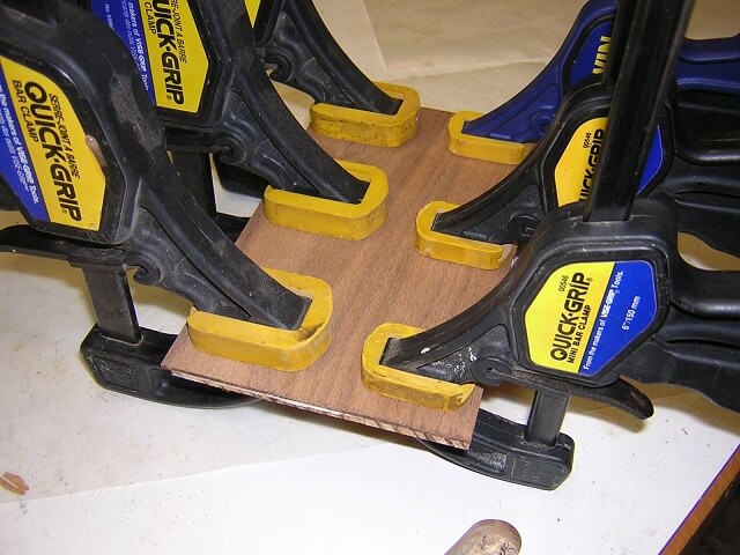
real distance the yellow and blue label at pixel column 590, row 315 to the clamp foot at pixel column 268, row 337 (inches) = 4.0
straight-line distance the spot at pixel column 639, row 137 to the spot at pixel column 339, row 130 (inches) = 7.1
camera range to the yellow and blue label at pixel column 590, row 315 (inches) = 14.4
